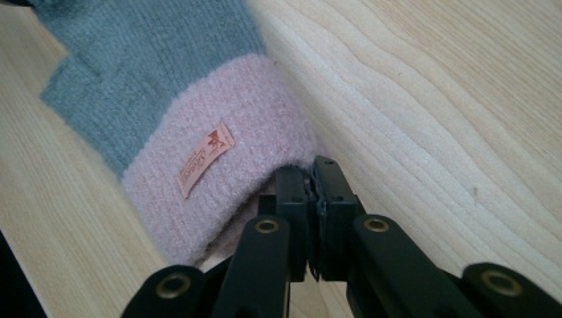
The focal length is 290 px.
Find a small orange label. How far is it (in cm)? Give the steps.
Pixel: (218, 142)
Opposite edges: (179, 186), (228, 130)
Apparent span = √((228 − 179)² + (186 − 130)²) = 74 px
Physical span ≈ 3.5 cm
Depth = focal length × physical span ÷ apparent span = 290 × 3.5 ÷ 74 = 13.7 cm
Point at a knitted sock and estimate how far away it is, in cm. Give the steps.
Pixel: (166, 73)
Opposite edges: (94, 147), (254, 22)
Apparent span = √((254 − 94)² + (147 − 22)²) = 203 px
Physical span ≈ 11.8 cm
Depth = focal length × physical span ÷ apparent span = 290 × 11.8 ÷ 203 = 16.9 cm
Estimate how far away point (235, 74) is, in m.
0.14
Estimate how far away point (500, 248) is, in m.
0.14
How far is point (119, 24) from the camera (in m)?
0.17
